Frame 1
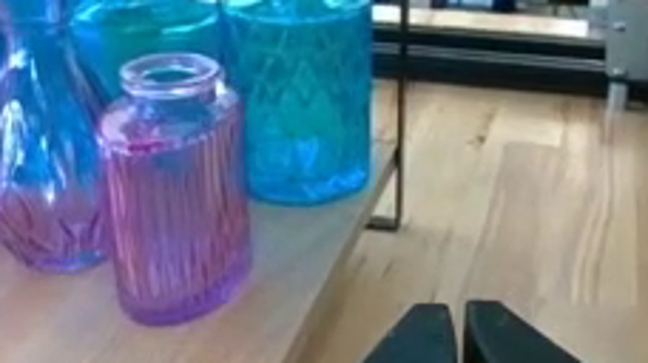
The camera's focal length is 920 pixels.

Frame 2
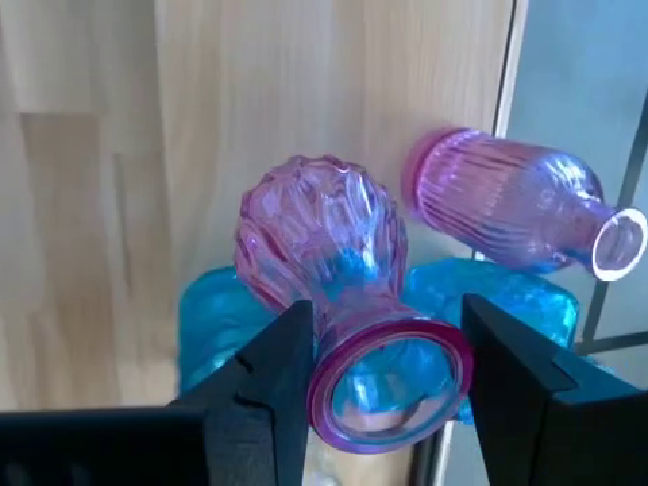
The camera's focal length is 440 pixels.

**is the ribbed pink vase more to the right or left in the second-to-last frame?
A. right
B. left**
B

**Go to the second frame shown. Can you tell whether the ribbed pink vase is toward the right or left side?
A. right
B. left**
A

